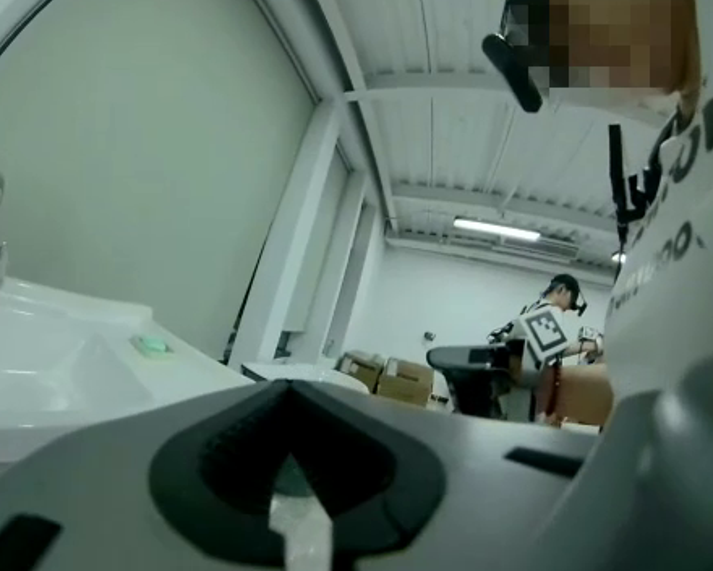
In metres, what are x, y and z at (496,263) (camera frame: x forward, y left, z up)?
(4.018, -2.342, 0.324)

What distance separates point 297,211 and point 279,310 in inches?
25.21

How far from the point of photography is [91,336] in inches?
13.51

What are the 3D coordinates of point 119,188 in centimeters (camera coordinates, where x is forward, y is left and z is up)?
(54.0, 78.9, 32.4)

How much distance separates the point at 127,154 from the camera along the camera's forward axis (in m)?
0.53

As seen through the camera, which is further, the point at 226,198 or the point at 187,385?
the point at 226,198

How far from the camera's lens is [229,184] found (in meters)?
1.04

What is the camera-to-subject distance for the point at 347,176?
2477mm

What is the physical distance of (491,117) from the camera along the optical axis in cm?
181.4

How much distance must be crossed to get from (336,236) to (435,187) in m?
1.54

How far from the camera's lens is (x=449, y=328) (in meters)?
3.96

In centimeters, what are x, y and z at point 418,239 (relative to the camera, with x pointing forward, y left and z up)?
(410.3, -104.7, 74.9)

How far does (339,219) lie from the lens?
241.4cm

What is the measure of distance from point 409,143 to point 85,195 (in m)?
2.66

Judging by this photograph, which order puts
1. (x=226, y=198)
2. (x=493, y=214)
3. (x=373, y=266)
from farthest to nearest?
(x=373, y=266), (x=493, y=214), (x=226, y=198)

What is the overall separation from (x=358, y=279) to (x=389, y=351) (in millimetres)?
1531

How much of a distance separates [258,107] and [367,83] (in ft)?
3.32

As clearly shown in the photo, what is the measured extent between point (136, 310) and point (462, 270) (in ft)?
14.03

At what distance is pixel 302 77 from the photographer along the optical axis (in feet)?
4.42

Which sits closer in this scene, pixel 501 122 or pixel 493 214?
pixel 501 122

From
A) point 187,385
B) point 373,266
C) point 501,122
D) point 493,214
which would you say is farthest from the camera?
point 373,266

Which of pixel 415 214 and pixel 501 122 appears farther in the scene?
pixel 415 214

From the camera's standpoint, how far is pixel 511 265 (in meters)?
3.98
